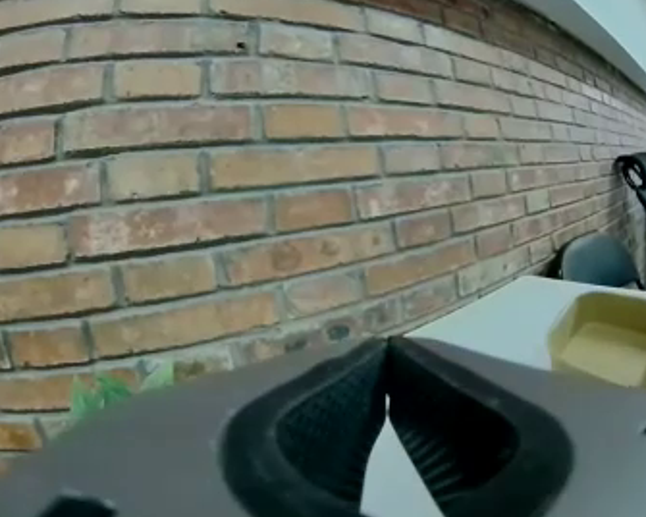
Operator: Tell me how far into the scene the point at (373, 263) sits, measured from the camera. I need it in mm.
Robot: 423 millimetres.
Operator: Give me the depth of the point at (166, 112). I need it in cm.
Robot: 30.7 centimetres.
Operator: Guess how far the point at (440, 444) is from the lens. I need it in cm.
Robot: 8.3 centimetres.
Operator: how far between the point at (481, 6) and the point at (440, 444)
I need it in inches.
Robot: 30.2 inches.
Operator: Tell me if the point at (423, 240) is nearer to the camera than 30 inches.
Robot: Yes.
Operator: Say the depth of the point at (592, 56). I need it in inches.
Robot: 25.1 inches.
